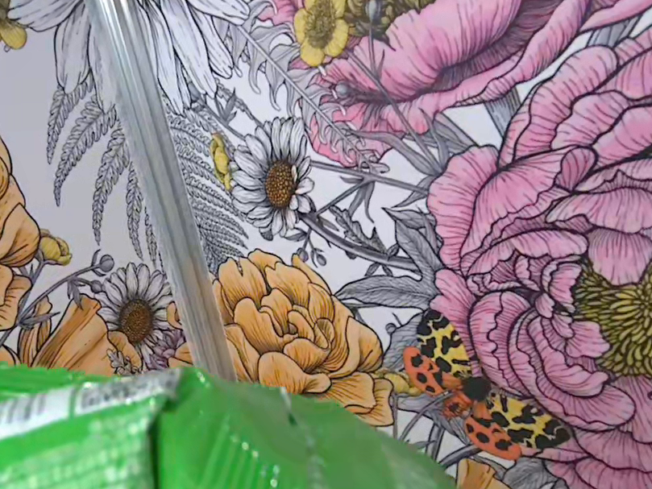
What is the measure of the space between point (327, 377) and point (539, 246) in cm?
28.3

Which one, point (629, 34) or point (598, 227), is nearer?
point (629, 34)

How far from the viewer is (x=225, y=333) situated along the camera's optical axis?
0.755 m

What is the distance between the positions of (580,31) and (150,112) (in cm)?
44.1

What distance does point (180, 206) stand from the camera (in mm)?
701

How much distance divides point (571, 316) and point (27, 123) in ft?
1.789

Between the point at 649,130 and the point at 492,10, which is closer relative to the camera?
the point at 649,130

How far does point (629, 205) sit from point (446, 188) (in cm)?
12.5

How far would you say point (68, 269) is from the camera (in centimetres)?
58.8

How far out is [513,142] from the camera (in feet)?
1.558

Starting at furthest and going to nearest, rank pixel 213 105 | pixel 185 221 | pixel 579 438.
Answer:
pixel 185 221
pixel 213 105
pixel 579 438

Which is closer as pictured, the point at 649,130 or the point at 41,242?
the point at 649,130

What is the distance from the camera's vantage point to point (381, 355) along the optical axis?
61.1cm

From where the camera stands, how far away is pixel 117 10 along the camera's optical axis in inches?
24.83

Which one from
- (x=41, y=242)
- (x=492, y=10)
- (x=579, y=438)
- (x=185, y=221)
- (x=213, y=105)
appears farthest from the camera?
(x=185, y=221)

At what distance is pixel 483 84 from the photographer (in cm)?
47.4

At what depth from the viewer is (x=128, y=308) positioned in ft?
2.152

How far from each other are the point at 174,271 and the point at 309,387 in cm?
23.0

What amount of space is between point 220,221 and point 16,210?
24.6 cm

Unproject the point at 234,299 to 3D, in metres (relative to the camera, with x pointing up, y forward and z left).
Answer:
(-0.071, 0.720, 0.125)

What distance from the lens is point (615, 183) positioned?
1.471 ft

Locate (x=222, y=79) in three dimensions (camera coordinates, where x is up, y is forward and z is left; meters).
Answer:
(0.165, 0.609, 0.118)

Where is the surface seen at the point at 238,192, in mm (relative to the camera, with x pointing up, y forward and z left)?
(55, 650, 107)
